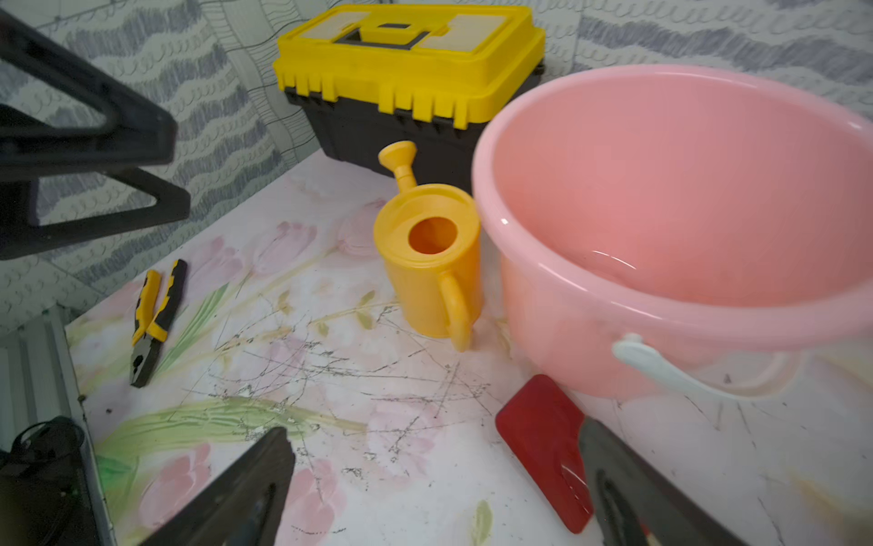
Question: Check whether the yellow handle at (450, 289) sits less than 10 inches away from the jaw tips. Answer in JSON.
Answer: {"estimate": true}

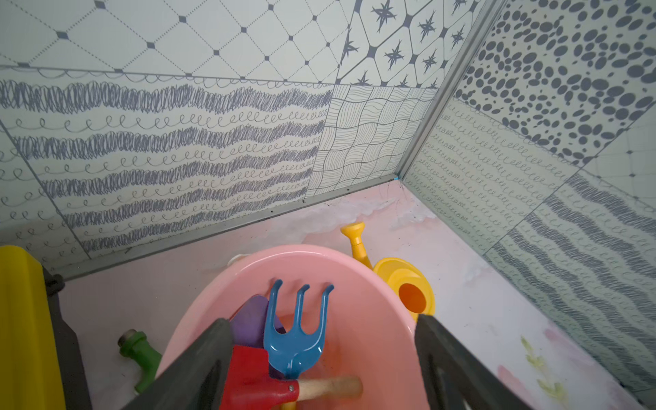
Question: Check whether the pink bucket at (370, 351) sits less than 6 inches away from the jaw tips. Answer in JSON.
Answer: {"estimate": false}

